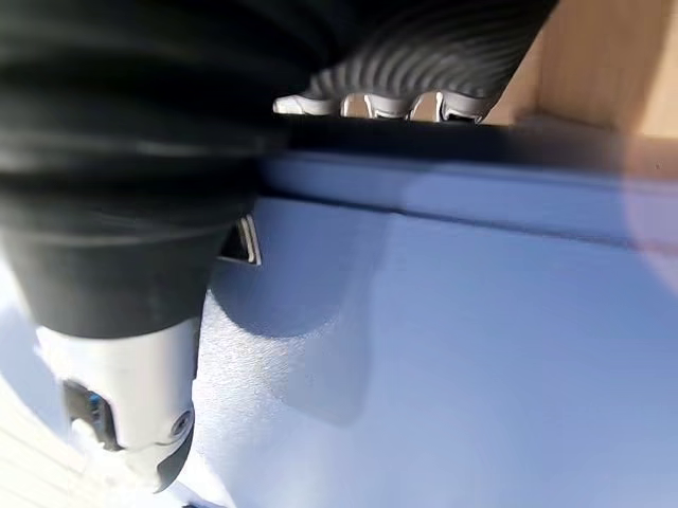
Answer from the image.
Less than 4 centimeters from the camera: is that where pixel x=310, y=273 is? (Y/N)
N
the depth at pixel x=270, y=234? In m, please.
0.084
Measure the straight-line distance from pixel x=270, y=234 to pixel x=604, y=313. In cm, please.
7.8
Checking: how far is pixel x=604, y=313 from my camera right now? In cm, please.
7.4
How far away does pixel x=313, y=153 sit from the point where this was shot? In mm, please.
71
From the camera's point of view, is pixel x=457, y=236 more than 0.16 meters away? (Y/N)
N
